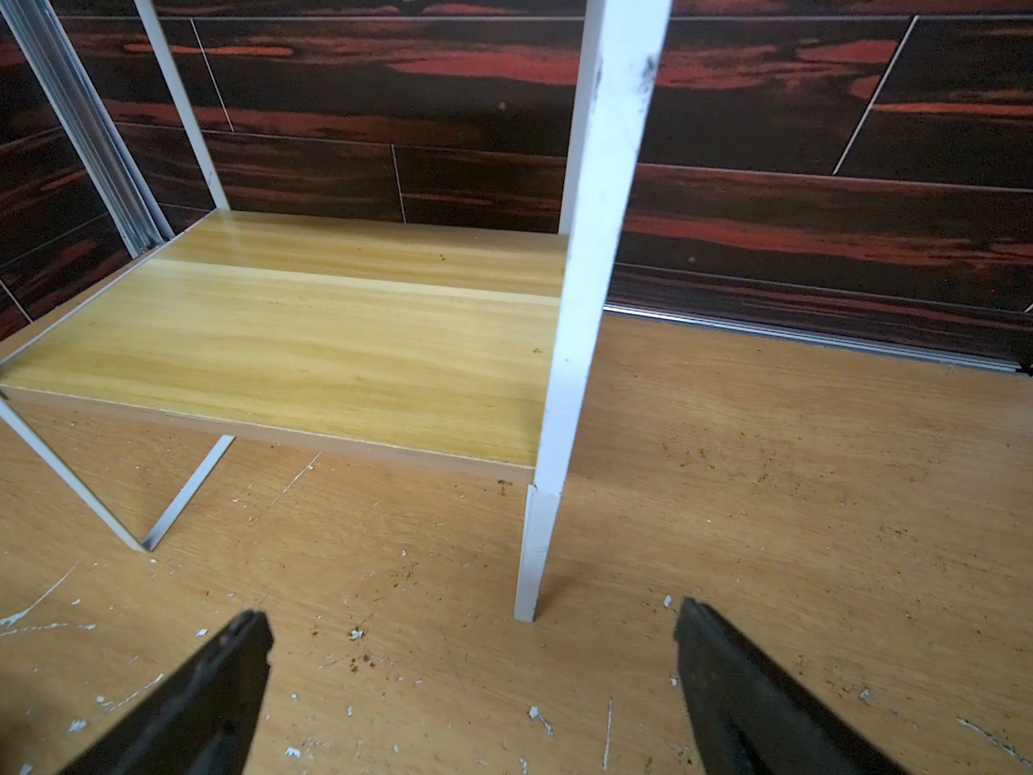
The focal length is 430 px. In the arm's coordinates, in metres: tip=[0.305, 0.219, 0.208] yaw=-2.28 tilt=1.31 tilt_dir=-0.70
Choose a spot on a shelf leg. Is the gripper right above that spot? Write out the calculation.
Shelf leg: at (612, 133)
Spot straight below the gripper: below the image
Error right in the image ≈ 0.033 m
Error up in the image ≈ 0.066 m
Image right, in the arm's axes = (cos(yaw), sin(yaw)) = (cos(-2.28), sin(-2.28)) = (-0.651, -0.759)
Image up, in the arm's axes = (-sin(yaw), cos(yaw)) = (0.759, -0.651)
Move = error right * image right + error up * image up = 0.033 * (-0.651, -0.759) + 0.066 * (0.759, -0.651) = (0.029, -0.068) m
New position = tip + move = (0.305, 0.219) + (0.029, -0.068) = (0.334, 0.151) m
Length of the move = sqrt(0.029^2 + (-0.068)^2) = 0.074 m
Lined up (within 0.02 m)? 0.074 >= 0.02, so no
